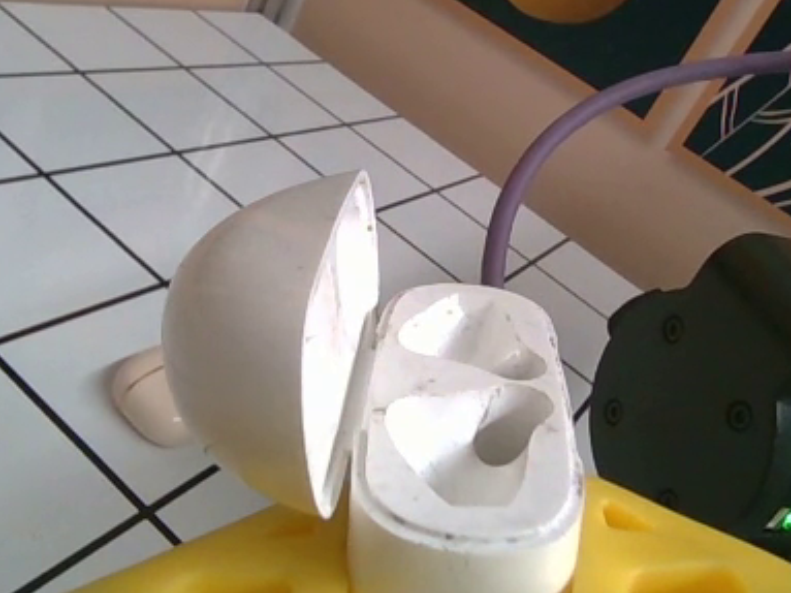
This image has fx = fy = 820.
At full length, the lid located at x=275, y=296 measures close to 29 millimetres.
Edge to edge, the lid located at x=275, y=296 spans 19 millimetres.
